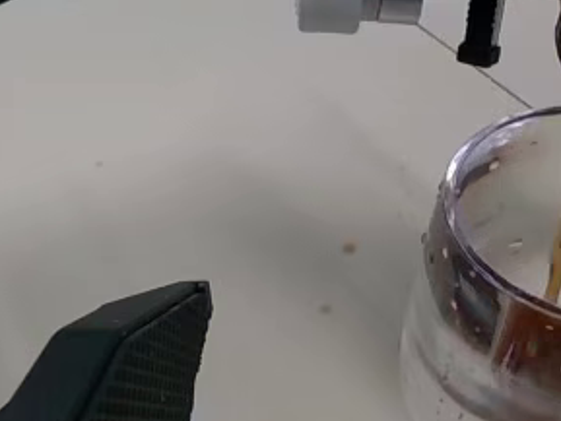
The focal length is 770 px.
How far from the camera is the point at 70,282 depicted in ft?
1.185

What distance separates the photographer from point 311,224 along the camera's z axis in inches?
15.04

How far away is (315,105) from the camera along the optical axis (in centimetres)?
46.3

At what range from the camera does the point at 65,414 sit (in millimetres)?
68

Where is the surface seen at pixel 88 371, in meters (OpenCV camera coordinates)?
(-0.018, 0.015, 0.073)

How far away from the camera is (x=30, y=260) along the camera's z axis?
375 millimetres

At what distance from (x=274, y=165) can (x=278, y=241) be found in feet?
0.200

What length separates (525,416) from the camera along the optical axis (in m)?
0.155

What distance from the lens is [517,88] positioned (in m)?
0.463

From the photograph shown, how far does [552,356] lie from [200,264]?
23.9 centimetres

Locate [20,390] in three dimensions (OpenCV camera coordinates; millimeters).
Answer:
(-23, 17, 73)

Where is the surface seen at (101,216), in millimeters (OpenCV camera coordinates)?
(-88, 3, 397)

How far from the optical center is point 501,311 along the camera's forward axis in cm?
14.6

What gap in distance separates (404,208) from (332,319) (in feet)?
0.272

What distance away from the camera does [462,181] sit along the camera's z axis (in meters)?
0.170
